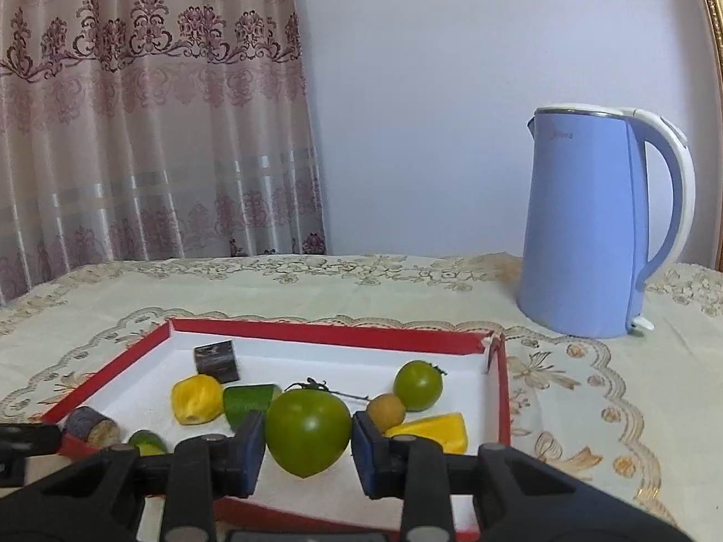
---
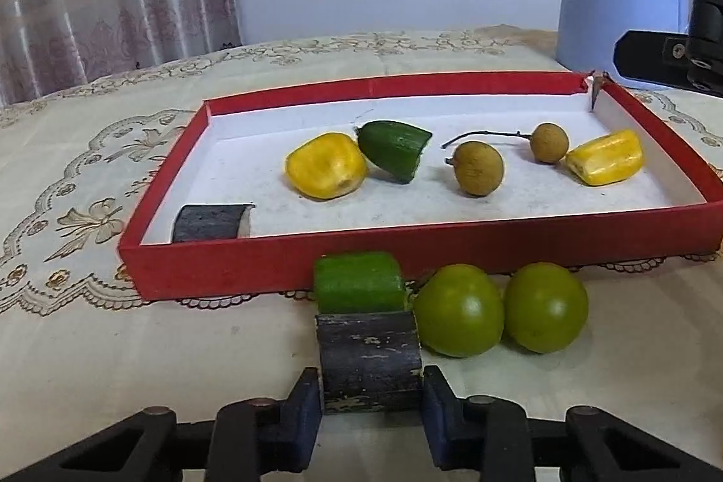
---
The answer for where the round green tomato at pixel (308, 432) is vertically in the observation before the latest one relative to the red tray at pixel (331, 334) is down.
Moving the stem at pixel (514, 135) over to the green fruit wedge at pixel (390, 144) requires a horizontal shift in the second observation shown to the left.
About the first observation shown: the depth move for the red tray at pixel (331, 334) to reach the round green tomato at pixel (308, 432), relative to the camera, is closer
